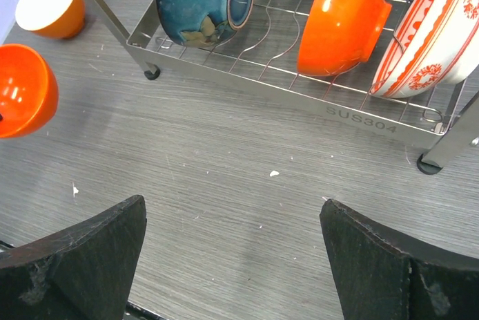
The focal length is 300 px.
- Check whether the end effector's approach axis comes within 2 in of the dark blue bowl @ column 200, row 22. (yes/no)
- Yes.
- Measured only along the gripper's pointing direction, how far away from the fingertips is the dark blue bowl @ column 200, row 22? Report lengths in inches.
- Around 9.1 in.
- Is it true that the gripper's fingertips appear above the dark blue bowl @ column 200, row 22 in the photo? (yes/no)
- No.
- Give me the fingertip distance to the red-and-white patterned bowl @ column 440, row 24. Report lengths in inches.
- Around 7.7 in.
